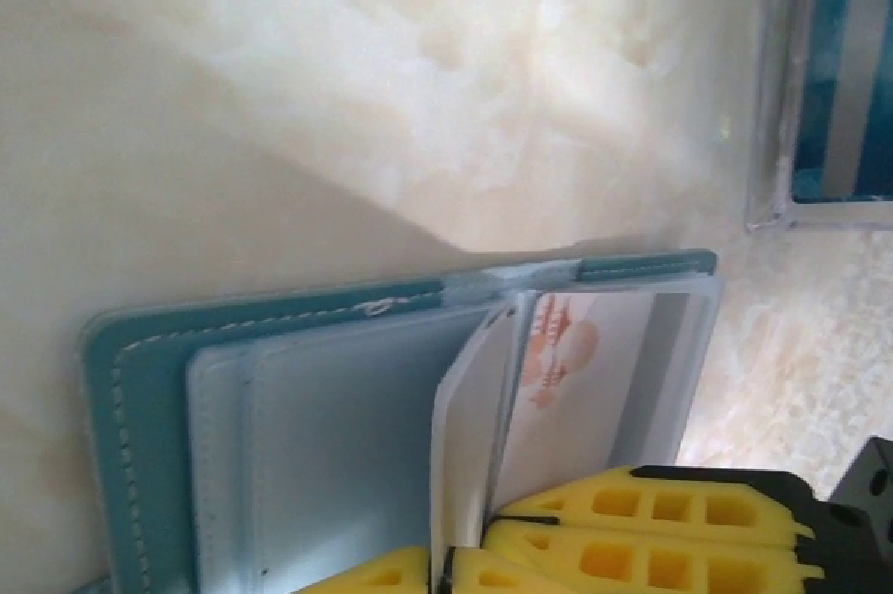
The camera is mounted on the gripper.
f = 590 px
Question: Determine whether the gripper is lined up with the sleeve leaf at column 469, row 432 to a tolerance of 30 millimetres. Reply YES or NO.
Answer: YES

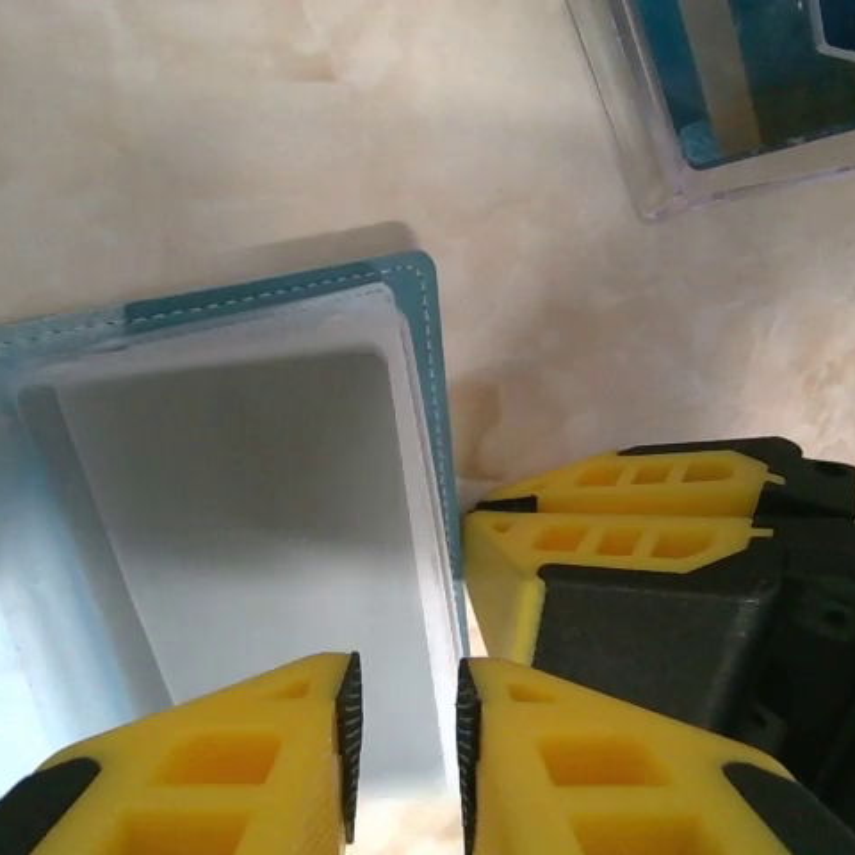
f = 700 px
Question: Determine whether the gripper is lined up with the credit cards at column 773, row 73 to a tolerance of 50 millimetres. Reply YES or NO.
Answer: NO

